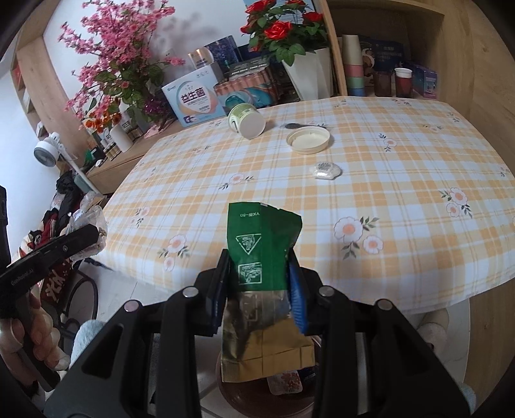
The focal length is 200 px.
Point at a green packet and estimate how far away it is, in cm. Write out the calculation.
Location: (261, 232)
Edges: (228, 246), (289, 248)
Size in pixels = √((289 - 228)² + (248 - 246)²) = 61 px
Physical size ≈ 3.5 cm
Distance from the camera = focal length × physical size / size in pixels = 200 × 3.5 / 61 = 11.5 cm
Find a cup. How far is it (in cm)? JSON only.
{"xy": [403, 74], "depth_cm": 40.2}
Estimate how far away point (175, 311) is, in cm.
6.3
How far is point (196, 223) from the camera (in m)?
0.331
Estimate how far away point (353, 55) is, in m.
0.423
